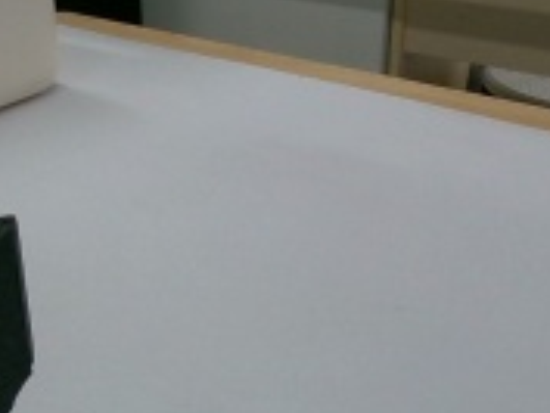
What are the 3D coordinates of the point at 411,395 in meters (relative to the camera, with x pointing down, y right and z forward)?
(0.065, 0.047, 0.232)

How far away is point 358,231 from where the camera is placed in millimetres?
325

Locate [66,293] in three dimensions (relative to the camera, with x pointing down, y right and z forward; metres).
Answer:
(0.036, -0.087, 0.284)

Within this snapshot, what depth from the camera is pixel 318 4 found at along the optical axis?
1623 millimetres

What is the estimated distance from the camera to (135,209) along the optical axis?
0.346 m

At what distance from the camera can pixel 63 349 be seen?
0.253 meters

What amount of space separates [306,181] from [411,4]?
1278 millimetres

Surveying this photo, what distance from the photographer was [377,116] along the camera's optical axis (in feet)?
1.488

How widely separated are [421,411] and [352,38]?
1.475m

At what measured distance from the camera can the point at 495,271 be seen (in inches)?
11.61

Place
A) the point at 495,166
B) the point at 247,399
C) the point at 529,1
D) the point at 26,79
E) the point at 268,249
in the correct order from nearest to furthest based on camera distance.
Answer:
the point at 247,399 < the point at 268,249 < the point at 495,166 < the point at 26,79 < the point at 529,1

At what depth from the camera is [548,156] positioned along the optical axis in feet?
1.305

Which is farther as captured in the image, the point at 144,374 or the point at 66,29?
the point at 66,29

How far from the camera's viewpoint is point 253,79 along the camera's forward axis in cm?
52.1

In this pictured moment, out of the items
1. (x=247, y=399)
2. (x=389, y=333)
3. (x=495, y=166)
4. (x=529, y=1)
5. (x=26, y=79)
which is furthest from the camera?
(x=529, y=1)

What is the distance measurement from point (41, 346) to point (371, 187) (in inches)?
7.43

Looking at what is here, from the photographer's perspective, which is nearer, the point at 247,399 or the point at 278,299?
the point at 247,399

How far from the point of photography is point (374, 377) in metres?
0.240

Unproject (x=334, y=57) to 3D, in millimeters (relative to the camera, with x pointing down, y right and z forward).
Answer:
(-368, 146, 1663)

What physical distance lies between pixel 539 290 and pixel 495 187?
0.094 meters

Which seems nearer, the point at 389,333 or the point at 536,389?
the point at 536,389

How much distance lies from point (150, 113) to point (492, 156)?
0.735ft

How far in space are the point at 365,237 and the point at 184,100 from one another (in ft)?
0.699
